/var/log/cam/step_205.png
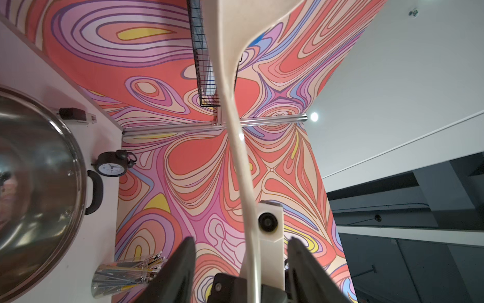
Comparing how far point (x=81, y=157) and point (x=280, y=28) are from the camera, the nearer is point (x=81, y=157).
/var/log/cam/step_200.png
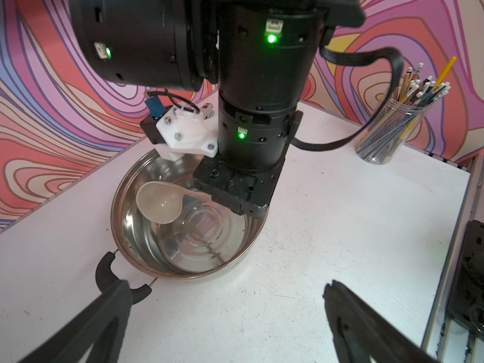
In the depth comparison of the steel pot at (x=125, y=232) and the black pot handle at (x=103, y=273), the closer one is the black pot handle.
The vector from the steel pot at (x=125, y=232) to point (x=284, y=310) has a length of 0.281 m.
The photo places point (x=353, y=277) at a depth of 0.369 m.
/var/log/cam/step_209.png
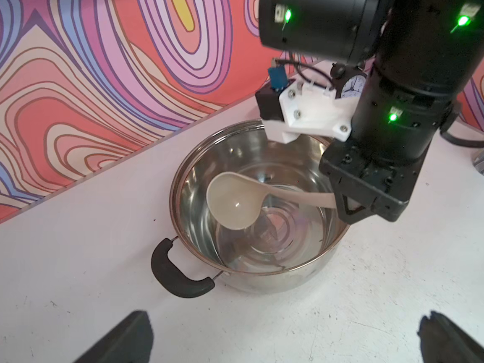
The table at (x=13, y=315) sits 0.466 m from the camera.
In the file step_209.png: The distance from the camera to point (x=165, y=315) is 0.425 m.
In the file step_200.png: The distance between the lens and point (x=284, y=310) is 0.341 m.
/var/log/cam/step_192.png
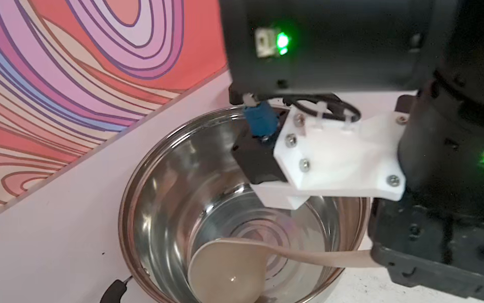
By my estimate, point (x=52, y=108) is 0.583 m from the camera.
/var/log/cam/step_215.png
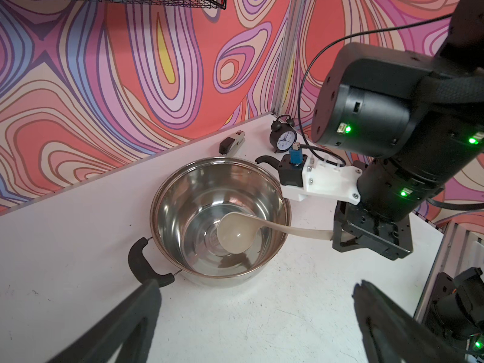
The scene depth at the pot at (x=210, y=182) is 0.487 m.
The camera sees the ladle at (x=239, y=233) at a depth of 0.394 m.
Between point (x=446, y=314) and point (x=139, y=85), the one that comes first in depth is point (x=446, y=314).
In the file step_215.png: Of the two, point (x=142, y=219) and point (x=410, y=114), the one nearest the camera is point (x=410, y=114).
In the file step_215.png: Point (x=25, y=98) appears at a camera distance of 0.431 m.
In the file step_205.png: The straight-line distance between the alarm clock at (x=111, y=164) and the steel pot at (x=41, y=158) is 0.263 m.
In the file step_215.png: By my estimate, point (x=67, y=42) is 0.421 m from the camera.
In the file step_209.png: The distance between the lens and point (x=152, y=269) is 0.335 m.
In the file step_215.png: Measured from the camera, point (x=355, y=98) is 0.129 m away.
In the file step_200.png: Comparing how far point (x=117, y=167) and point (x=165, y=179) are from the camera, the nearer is point (x=165, y=179).
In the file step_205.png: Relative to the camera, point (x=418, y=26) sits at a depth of 1.168 m.
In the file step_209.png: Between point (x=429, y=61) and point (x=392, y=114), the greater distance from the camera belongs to point (x=392, y=114).
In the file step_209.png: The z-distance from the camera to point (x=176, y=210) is 0.385 m.
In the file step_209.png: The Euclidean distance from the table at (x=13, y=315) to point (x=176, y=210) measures 0.287 m.
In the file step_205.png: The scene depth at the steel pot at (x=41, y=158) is 0.321 m.
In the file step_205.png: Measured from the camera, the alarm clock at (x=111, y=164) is 0.575 m away.
